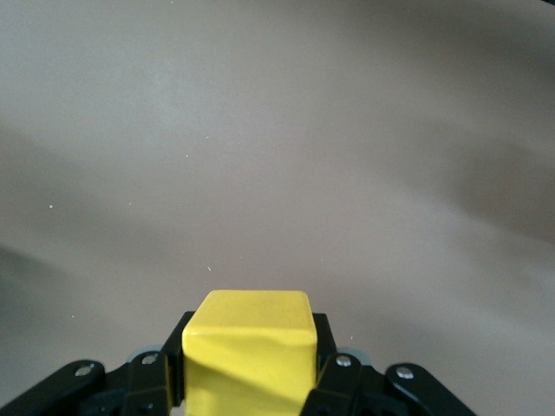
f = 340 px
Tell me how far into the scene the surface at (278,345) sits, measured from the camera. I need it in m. Approx. 0.125 meters.
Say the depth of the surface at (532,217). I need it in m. Approx. 0.403 meters.
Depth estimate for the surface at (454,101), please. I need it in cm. Approx. 39.9 centimeters.
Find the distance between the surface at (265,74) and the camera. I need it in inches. Approx. 16.0 inches.
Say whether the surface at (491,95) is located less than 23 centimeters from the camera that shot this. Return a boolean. False
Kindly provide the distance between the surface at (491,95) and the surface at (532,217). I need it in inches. Approx. 6.1 inches.
